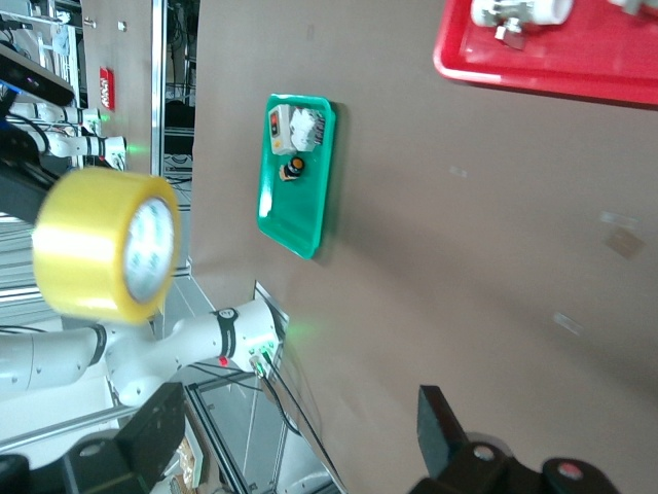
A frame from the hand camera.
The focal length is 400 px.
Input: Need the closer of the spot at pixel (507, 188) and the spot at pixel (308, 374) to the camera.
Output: The spot at pixel (507, 188).
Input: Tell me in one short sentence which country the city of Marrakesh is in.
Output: Marrakesh is in Morocco.
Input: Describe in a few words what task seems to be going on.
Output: Sorting objects into trays
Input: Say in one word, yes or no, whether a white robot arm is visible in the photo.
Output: Yes
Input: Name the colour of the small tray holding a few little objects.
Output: Green
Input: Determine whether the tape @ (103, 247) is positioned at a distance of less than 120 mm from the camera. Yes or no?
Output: No.
